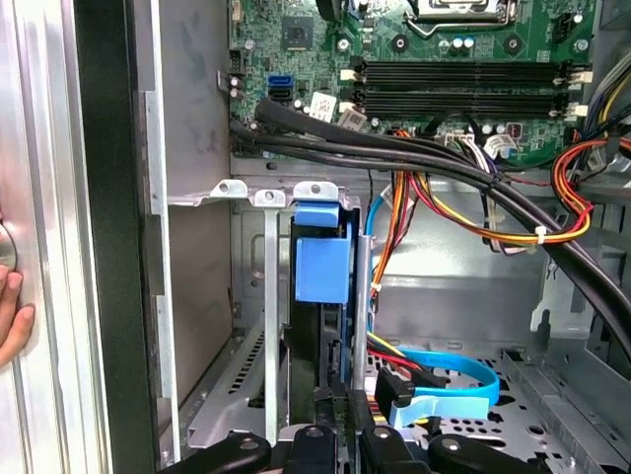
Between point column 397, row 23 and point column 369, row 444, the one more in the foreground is point column 369, row 444.
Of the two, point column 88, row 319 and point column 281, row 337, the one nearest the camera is point column 281, row 337.
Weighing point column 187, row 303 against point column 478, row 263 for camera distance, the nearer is point column 187, row 303.
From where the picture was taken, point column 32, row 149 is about 0.329 m away.
